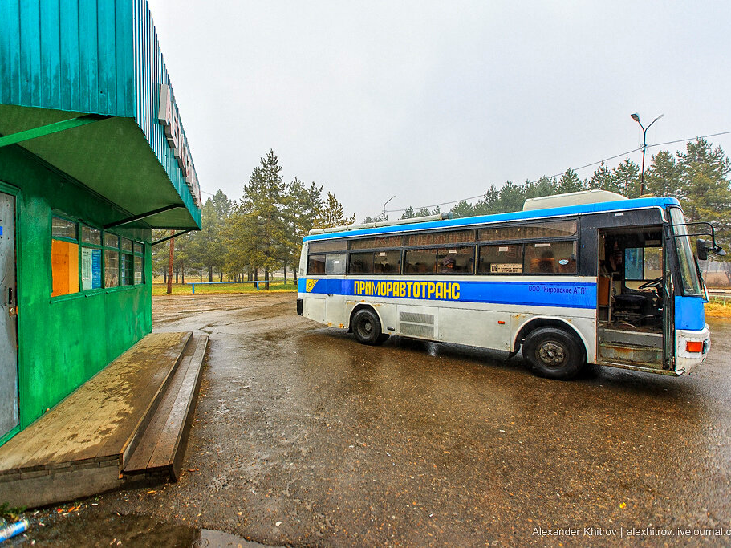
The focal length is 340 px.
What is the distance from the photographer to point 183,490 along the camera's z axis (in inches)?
113

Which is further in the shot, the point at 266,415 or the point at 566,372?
the point at 566,372

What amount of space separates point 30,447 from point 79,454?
1.86 feet

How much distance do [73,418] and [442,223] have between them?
23.2 feet

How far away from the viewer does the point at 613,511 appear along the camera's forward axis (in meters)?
2.78

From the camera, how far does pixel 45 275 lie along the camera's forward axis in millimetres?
3734

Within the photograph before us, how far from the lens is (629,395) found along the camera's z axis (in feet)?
18.0

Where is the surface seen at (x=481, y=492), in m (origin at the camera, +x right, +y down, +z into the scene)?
(1.00, 1.90, 2.98)

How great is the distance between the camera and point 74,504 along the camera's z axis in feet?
8.77

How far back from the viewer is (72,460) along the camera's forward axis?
8.96 ft

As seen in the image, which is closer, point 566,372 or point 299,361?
point 566,372

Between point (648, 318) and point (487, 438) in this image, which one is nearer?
point (487, 438)

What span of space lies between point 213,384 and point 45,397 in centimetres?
229

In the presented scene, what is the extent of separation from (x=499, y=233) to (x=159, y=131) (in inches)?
237

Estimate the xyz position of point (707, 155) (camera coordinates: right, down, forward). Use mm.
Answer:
(36125, -12609, 37664)

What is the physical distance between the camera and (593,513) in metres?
2.75

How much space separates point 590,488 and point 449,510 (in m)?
1.36

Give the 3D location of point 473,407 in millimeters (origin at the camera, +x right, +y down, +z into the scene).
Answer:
(1528, 1898, 4879)

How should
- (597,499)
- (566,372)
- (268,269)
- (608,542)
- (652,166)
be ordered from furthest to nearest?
(652,166) → (268,269) → (566,372) → (597,499) → (608,542)

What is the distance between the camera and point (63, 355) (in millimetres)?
4064

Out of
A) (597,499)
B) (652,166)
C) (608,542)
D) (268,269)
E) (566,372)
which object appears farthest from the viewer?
(652,166)

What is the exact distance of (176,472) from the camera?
3.02 meters

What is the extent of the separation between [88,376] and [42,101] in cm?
411
